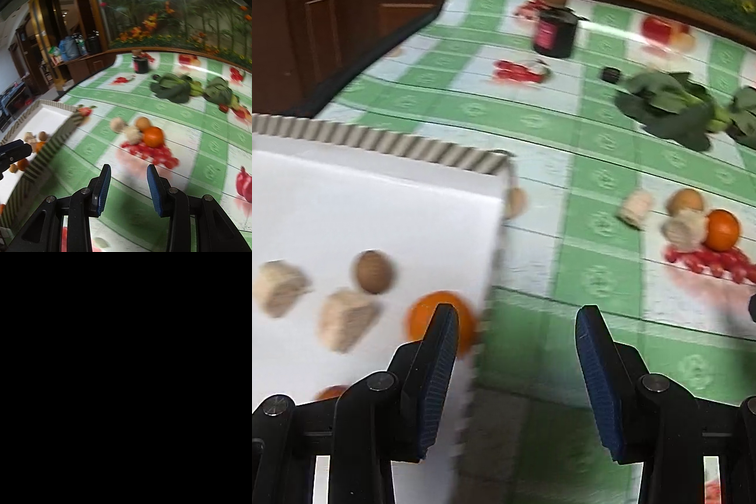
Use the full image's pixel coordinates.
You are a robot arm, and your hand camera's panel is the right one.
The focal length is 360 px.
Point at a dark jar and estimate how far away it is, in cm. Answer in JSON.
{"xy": [555, 31], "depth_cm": 39.7}
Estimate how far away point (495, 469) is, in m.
0.140
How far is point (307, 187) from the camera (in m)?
0.224
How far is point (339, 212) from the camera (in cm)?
21.7
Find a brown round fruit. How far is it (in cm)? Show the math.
Location: (372, 272)
Edge pixels: (374, 250), (374, 295)
Size in pixels = 295 - 250 = 45 px
Physical size ~ 2.4 cm
Depth = focal length * physical size / size in pixels = 360 * 2.4 / 45 = 19.2 cm
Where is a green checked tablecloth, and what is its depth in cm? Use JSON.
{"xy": [578, 153], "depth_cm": 29.6}
